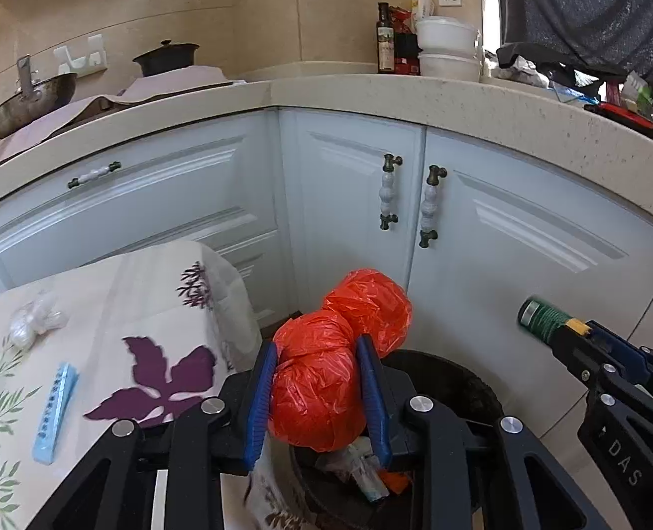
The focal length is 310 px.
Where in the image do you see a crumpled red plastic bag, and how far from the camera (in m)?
[326,376], 0.100 m

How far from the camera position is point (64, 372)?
0.518 ft

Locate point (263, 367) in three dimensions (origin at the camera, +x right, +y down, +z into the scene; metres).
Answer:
(-0.021, 0.034, 0.096)

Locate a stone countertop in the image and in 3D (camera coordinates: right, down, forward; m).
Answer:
[411, 92], at (0.103, -0.207, 0.315)

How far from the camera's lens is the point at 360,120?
1.430ft

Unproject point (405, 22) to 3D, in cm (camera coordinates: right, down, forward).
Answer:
(22.6, -67.8, 62.9)

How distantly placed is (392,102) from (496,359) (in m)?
0.38

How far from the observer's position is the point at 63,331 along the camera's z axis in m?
0.21

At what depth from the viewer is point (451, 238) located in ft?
1.27

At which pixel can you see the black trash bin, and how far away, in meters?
[451,386], 0.388 meters

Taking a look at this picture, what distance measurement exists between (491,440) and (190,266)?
30.4 centimetres

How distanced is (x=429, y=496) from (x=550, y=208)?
12.52 inches

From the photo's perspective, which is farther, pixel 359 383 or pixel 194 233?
pixel 194 233

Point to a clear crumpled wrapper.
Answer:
[35, 323]

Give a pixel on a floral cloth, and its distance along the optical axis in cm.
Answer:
(122, 316), 23.5 cm

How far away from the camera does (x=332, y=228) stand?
622 millimetres

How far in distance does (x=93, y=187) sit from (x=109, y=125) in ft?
0.42

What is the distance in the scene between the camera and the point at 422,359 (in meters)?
0.41

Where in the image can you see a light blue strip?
[55, 413]

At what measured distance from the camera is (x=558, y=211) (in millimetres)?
246

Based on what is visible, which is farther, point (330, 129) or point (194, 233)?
point (194, 233)

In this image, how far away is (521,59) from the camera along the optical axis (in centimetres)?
50.6

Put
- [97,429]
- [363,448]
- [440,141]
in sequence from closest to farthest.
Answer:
[97,429], [440,141], [363,448]
